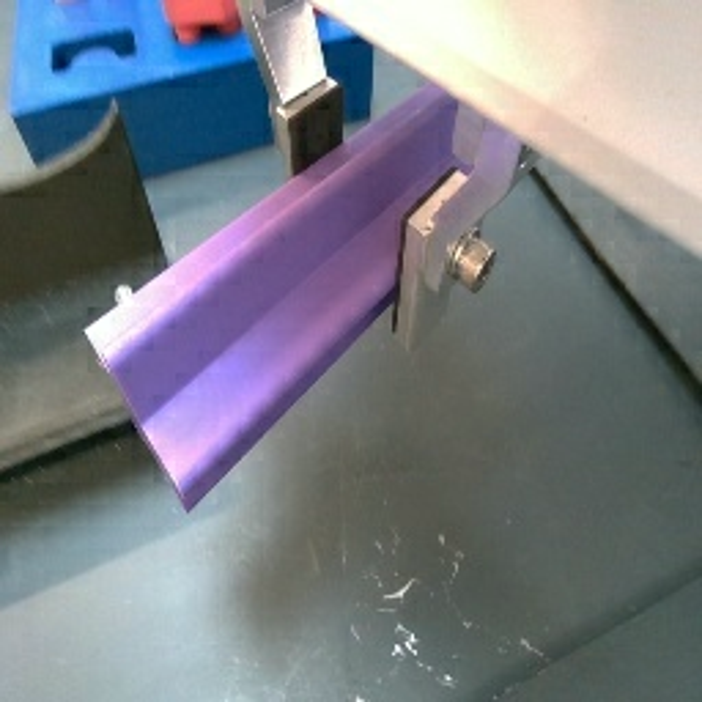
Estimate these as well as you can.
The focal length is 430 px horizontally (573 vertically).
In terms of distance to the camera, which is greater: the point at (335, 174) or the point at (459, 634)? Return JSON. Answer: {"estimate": "point at (459, 634)"}
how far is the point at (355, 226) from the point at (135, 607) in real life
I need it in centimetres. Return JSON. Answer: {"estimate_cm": 14.5}
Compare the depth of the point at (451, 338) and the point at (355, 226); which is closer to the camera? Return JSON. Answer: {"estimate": "point at (355, 226)"}
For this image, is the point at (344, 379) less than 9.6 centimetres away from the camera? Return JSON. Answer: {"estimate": false}
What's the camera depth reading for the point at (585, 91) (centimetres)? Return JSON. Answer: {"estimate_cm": 5.6}
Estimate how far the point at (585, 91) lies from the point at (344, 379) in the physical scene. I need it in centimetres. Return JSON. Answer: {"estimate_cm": 17.5}
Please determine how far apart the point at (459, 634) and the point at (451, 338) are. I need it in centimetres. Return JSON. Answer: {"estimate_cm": 11.3}
